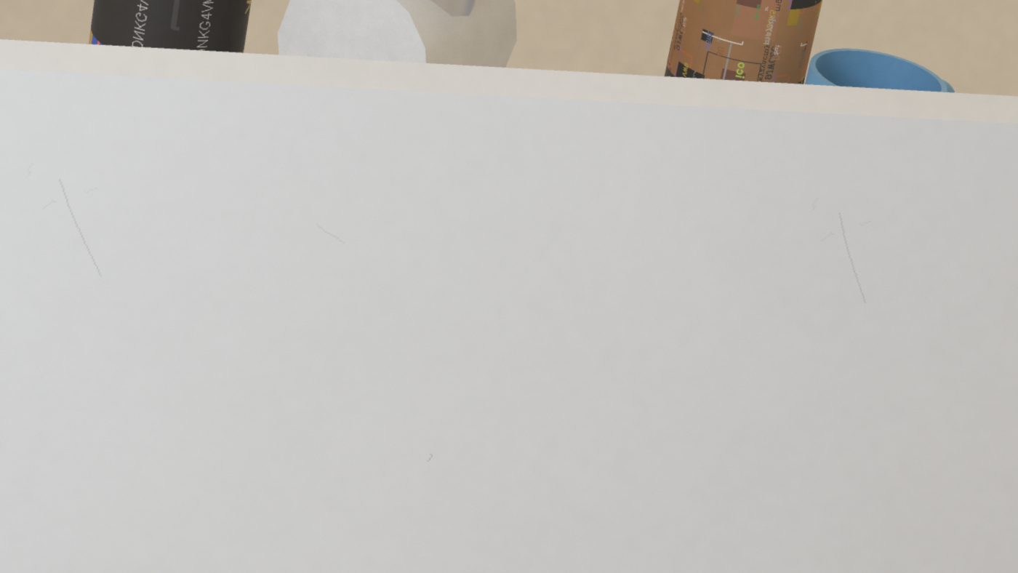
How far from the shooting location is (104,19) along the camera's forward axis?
1.68m

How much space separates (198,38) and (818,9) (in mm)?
376

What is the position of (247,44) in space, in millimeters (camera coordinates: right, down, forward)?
(-307, -284, 4051)

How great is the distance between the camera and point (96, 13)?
1684 millimetres

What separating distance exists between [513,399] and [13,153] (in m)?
0.17

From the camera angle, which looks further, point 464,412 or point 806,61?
point 806,61

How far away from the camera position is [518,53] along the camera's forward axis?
4176mm

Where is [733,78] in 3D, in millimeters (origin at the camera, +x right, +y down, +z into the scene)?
(121, -112, 1860)

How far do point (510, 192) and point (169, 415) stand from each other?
11.2cm

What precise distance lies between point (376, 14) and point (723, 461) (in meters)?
0.63

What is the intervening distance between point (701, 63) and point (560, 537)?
0.89 meters

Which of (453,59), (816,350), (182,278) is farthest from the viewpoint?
(453,59)

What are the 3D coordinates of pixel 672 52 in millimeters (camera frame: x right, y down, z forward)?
(90, -128, 1885)

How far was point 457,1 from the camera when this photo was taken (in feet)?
5.28

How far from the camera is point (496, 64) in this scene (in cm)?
166.0

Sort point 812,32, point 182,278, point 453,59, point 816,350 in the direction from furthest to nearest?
1. point 812,32
2. point 453,59
3. point 816,350
4. point 182,278

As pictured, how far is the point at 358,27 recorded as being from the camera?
5.255 ft

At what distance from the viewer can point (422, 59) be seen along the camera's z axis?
1.59 m

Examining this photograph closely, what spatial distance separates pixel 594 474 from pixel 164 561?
0.412 feet

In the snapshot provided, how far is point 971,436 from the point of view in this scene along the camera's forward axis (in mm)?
1021

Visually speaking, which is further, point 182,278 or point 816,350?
point 816,350

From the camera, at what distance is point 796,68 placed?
1872 mm

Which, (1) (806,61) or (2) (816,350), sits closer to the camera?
(2) (816,350)
